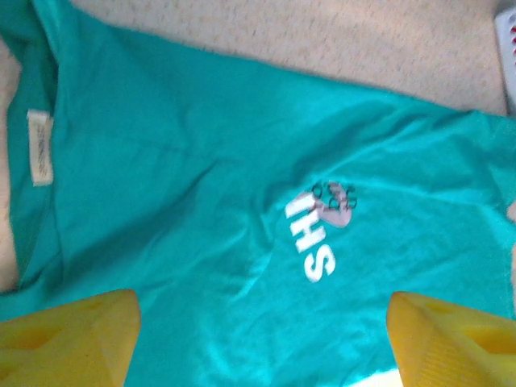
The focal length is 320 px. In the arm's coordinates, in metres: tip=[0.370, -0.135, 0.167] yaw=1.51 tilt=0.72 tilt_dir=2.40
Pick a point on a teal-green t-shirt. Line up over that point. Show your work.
Teal-green t-shirt: pixel (264, 201)
Going straight down, the gripper lands at: (162, 253)
Error right in the image ≈ 0.080 m
Error up in the image ≈ 0.039 m
Image right, in the arm's axes = (cos(yaw), sin(yaw)) = (cos(1.51), sin(1.51)) = (0.061, 0.998)
Image up, in the arm's axes = (-sin(yaw), cos(yaw)) = (-0.998, 0.061)
Move = error right × image right + error up × image up = 0.080 × (0.061, 0.998) + 0.039 × (-0.998, 0.061) = (-0.034, 0.082) m
Goal = tip + move = (0.370, -0.135) + (-0.034, 0.082) = (0.336, -0.053) m
Length of the move = √((-0.034)² + 0.082²) = 0.089 m
Lined up before the move (within 0.02 m)? 0.089 ≥ 0.02, so no
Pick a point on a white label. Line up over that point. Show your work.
White label: pixel (40, 120)
Going straight down, the gripper lands at: (162, 253)
Error right in the image ≈ -0.077 m
Error up in the image ≈ 0.087 m
Image right, in the arm's axes = (cos(yaw), sin(yaw)) = (cos(1.51), sin(1.51)) = (0.061, 0.998)
Image up, in the arm's axes = (-sin(yaw), cos(yaw)) = (-0.998, 0.061)
Move = error right × image right + error up × image up = -0.077 × (0.061, 0.998) + 0.087 × (-0.998, 0.061) = (-0.092, -0.072) m
Goal = tip + move = (0.370, -0.135) + (-0.092, -0.072) = (0.278, -0.207) m
Length of the move = √((-0.092)² + (-0.072)²) = 0.117 m
Lined up before the move (within 0.02 m)? 0.117 ≥ 0.02, so no
